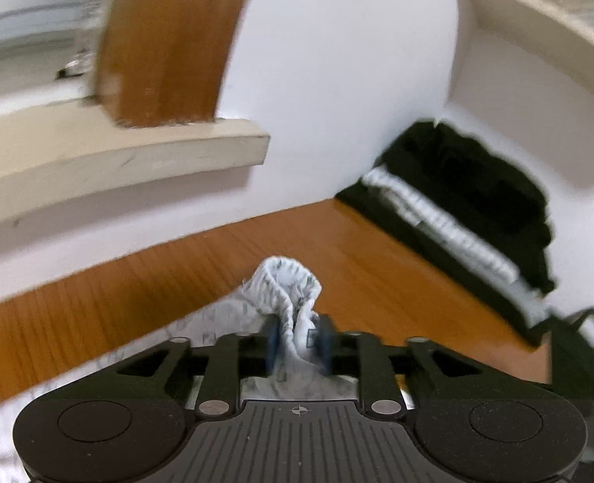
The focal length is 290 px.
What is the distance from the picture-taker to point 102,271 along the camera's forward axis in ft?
0.649

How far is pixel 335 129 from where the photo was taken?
33.5cm

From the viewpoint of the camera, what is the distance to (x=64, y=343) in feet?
0.459

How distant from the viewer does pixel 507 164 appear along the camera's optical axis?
363 mm

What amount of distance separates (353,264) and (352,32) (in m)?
0.250

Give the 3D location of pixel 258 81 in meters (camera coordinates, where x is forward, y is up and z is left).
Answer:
(0.216, 0.131, 0.032)

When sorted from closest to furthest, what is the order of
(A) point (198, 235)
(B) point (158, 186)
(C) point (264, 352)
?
(C) point (264, 352), (B) point (158, 186), (A) point (198, 235)

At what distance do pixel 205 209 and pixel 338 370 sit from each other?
20.8 centimetres

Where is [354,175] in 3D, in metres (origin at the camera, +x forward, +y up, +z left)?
(0.437, 0.101, -0.087)

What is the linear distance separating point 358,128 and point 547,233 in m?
0.311

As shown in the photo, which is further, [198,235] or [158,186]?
[198,235]

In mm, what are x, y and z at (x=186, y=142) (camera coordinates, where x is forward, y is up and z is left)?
(167, 61, 68)

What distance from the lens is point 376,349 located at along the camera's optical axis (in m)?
0.091

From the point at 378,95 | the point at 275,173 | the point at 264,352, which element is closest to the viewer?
the point at 264,352

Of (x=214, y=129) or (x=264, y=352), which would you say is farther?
(x=214, y=129)

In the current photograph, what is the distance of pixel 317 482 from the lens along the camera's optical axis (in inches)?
1.44

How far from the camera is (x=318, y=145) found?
331mm

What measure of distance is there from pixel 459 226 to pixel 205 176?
350 mm

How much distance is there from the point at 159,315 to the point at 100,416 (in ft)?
0.507

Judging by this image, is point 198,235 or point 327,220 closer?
point 198,235

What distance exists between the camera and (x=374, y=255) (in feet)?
1.119

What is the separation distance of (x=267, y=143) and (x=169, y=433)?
0.207 meters

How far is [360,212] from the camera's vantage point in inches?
16.40
